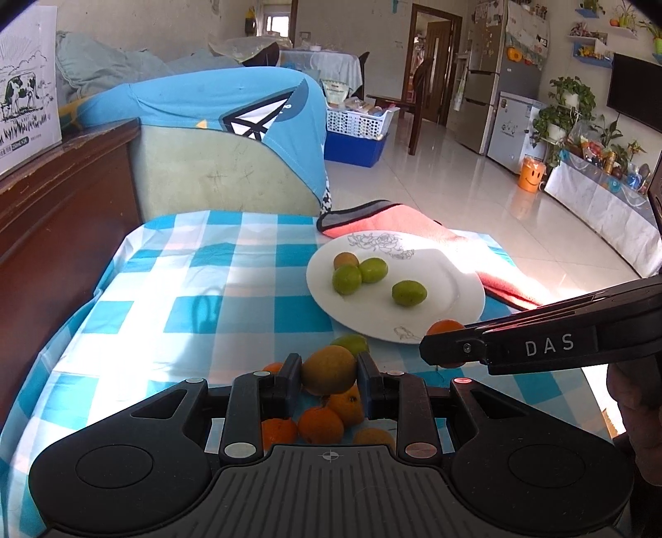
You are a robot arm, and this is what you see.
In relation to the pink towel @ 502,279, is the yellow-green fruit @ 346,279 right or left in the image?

Left

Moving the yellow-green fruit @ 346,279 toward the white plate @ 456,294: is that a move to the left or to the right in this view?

Right

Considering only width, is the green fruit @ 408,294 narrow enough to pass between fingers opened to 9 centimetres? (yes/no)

Yes

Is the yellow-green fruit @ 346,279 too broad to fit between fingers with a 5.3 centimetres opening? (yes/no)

No

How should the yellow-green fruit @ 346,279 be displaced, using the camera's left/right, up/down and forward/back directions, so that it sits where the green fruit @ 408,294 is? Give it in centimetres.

Right 6.3 centimetres; down 1.5 centimetres; back 1.0 centimetres

